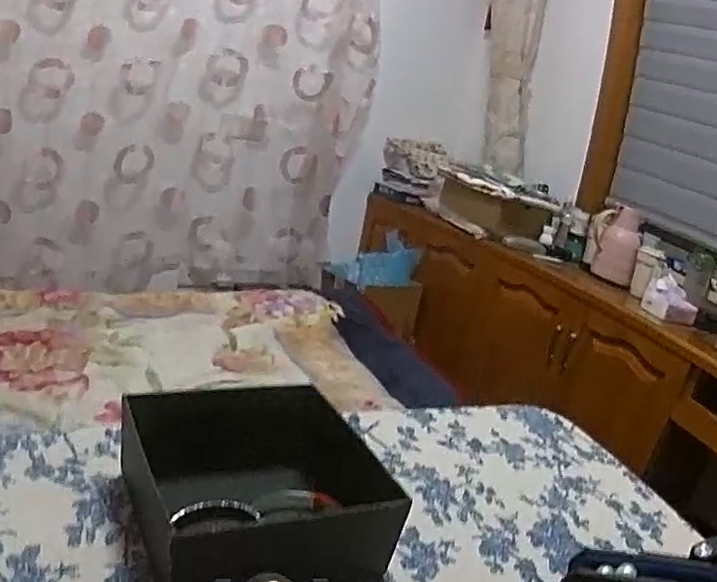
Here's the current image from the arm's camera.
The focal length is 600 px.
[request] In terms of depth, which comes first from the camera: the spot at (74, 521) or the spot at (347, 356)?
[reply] The spot at (74, 521).
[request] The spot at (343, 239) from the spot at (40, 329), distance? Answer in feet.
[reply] 5.1 feet.
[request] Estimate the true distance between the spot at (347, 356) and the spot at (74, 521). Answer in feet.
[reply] 3.6 feet.
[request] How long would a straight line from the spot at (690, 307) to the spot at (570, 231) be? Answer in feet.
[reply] 2.0 feet.
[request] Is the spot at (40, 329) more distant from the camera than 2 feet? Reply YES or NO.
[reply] YES.
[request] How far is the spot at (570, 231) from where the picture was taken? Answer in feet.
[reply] 6.6 feet.
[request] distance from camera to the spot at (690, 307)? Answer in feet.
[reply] 4.9 feet.
